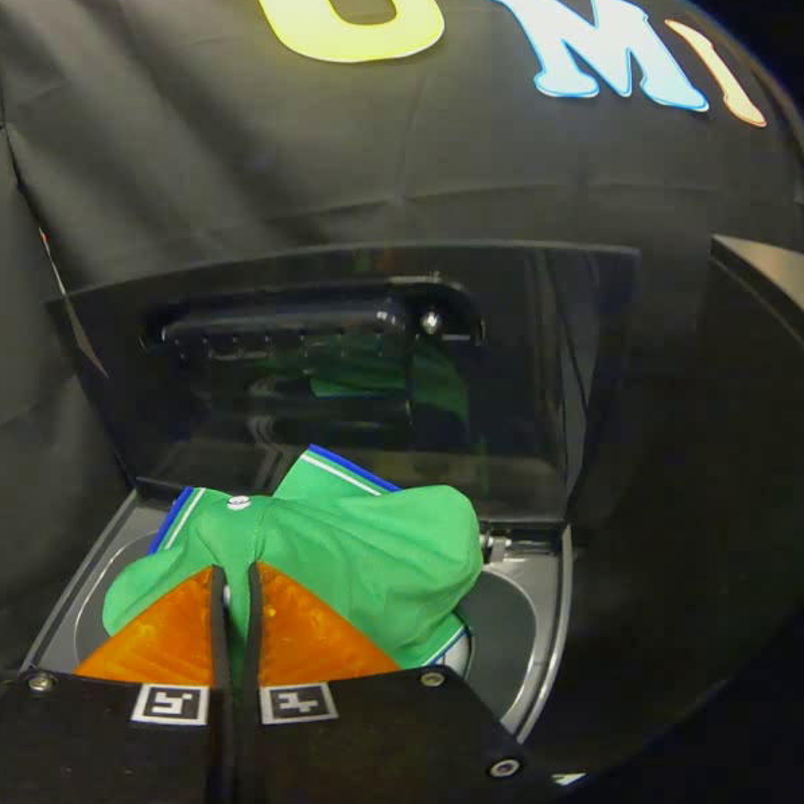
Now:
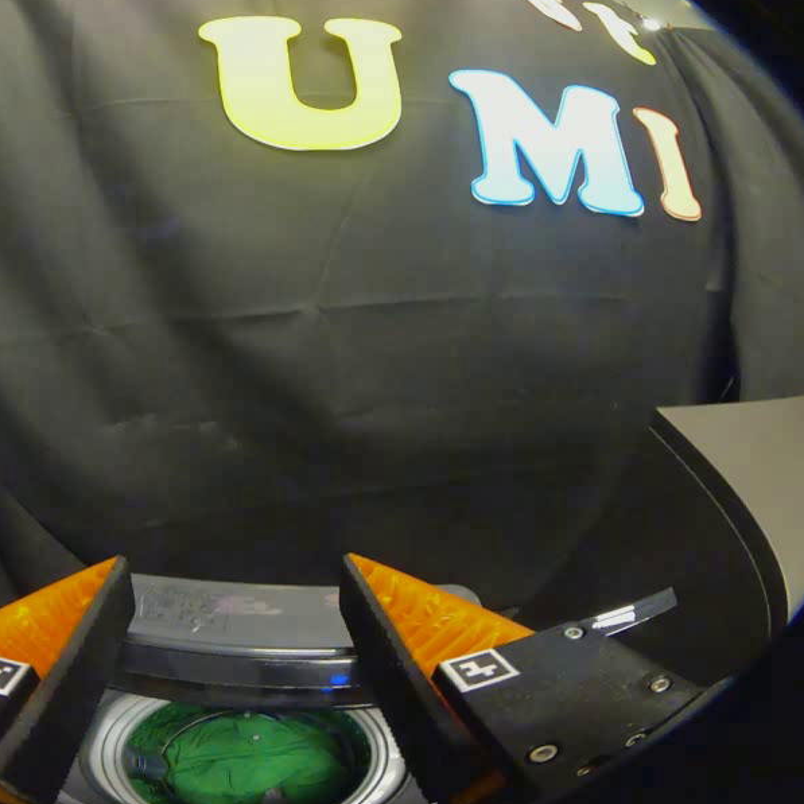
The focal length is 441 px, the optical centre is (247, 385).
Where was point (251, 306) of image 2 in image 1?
[340, 204]
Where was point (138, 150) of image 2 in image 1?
[208, 79]
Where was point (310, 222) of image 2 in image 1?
[383, 123]
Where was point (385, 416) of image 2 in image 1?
hidden
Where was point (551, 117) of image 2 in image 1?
[589, 20]
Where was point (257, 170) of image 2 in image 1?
[323, 83]
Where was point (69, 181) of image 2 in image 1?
[151, 114]
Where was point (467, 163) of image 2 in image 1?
[523, 60]
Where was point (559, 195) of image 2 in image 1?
[623, 88]
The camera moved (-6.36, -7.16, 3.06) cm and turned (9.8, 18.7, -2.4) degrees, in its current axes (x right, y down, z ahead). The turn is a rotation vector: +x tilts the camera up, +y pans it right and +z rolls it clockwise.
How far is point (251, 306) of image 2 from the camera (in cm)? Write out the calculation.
Same point in image 1: (340, 204)
Lens distortion: too large to triangulate
Estimated depth ≈ 64.2 cm
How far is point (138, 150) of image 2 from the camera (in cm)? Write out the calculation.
Same point in image 1: (208, 79)
Lens distortion: too large to triangulate
Estimated depth ≈ 54.4 cm
